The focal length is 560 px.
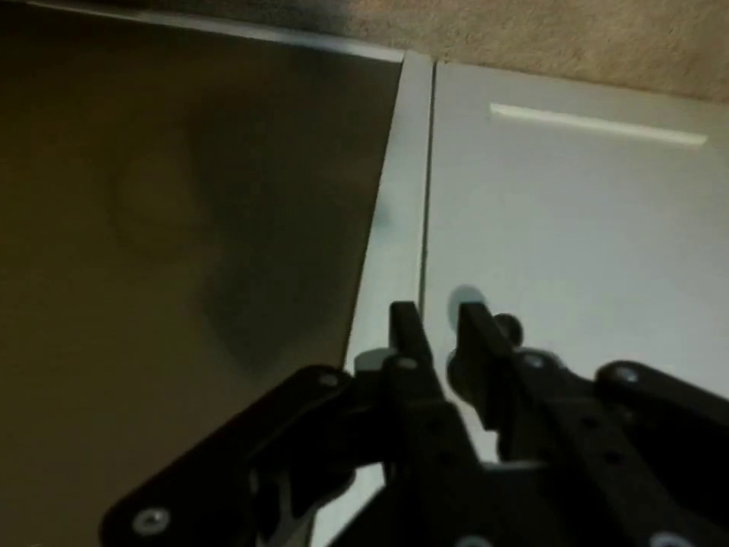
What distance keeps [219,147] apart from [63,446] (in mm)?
461

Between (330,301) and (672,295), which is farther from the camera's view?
(672,295)

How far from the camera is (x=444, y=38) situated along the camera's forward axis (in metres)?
1.068

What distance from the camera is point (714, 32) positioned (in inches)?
40.01

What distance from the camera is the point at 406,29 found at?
106.5cm

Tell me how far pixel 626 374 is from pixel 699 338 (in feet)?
1.790

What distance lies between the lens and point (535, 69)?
1089mm

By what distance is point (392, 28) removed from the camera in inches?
41.94

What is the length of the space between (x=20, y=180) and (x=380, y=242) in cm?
43.9

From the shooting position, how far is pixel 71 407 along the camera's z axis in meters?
0.426

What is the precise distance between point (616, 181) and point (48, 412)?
742mm

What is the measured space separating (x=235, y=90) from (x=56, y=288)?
0.493 meters

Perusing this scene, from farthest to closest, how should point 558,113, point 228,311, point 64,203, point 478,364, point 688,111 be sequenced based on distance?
1. point 688,111
2. point 558,113
3. point 64,203
4. point 228,311
5. point 478,364

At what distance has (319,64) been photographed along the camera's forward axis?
1.022 metres

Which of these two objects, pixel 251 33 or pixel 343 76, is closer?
pixel 343 76

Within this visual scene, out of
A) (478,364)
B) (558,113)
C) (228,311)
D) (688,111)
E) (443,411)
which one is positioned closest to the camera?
(443,411)

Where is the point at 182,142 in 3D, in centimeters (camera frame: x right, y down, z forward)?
(-24.7, -17.8, 74.6)

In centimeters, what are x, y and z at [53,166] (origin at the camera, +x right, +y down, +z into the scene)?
(-38.8, -13.3, 67.8)

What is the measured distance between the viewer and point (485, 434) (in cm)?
45.3

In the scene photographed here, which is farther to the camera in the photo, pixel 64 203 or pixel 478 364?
pixel 64 203

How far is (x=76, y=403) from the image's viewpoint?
0.431 metres

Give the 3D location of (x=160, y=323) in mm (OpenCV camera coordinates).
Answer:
(-188, 46, 505)

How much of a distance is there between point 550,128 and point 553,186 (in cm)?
18.4
